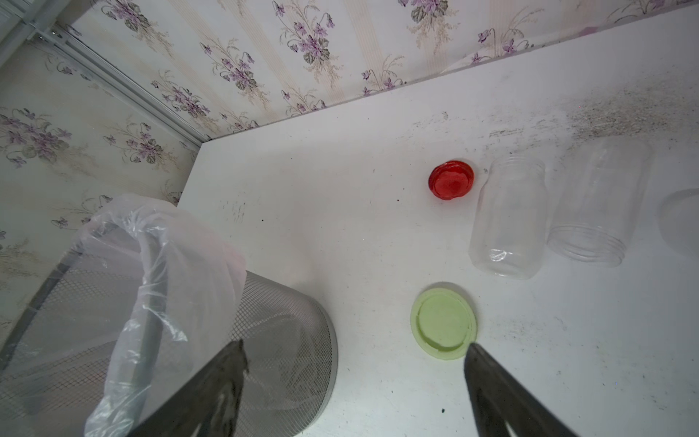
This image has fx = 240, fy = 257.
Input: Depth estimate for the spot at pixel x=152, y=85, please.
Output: approximately 662 mm
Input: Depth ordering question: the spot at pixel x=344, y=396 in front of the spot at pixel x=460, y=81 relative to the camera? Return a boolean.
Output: true
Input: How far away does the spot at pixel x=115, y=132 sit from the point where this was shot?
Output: approximately 647 mm
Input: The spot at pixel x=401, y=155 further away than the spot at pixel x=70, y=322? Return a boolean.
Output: true
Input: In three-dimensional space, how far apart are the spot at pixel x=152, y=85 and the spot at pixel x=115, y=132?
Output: approximately 153 mm
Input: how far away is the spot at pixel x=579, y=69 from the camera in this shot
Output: approximately 369 mm
